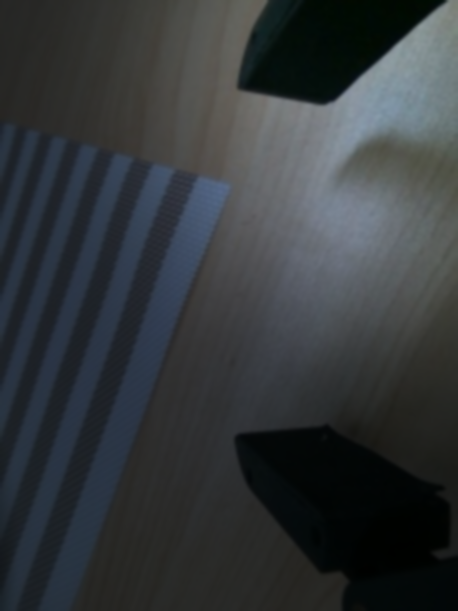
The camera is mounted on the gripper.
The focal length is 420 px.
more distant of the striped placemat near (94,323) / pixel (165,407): The striped placemat near (94,323).
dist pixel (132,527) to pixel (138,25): 19 cm.
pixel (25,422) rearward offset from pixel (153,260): 3 cm.
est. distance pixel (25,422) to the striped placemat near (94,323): 6 cm.
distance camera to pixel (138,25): 16 cm.
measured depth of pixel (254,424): 12 cm.
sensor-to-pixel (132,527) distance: 14 cm.
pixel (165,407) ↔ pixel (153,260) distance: 5 cm.
